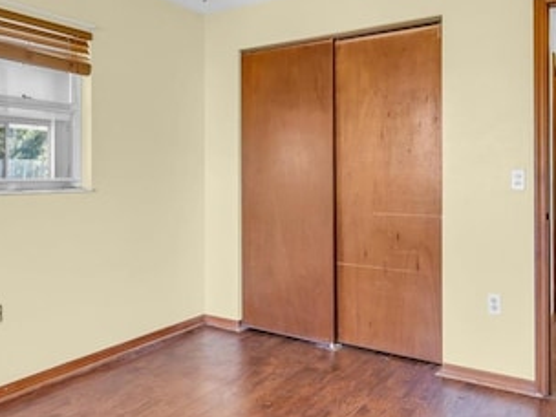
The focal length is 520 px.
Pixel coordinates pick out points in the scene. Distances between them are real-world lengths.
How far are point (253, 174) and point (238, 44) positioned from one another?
0.99 metres

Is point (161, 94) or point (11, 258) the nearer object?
point (11, 258)

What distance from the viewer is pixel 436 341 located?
322 centimetres

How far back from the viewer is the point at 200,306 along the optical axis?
4.11 meters

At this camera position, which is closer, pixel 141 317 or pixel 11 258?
pixel 11 258

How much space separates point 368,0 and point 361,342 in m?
2.24

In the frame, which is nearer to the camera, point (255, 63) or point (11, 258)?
point (11, 258)

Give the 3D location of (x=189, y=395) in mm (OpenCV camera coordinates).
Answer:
(-478, 999, 2825)

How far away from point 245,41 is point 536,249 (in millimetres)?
2411

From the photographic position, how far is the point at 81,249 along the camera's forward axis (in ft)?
10.3

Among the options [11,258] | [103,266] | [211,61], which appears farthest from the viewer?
[211,61]

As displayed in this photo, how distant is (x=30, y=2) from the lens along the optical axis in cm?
279

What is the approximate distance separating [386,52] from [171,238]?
6.50 feet

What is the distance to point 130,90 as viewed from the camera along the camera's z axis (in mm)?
3401

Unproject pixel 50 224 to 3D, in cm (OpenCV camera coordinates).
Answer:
(-131, 8, 296)

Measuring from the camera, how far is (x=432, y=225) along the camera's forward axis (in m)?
3.20

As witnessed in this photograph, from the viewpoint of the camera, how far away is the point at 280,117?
3.75 meters

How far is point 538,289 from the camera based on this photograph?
2790mm

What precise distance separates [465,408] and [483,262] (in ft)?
2.59

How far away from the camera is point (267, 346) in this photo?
362 centimetres

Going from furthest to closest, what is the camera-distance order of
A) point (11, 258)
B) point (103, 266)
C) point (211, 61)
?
point (211, 61)
point (103, 266)
point (11, 258)

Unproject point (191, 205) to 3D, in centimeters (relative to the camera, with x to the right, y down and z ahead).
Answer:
(-67, -3, 397)

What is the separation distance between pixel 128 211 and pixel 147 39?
1.19 meters
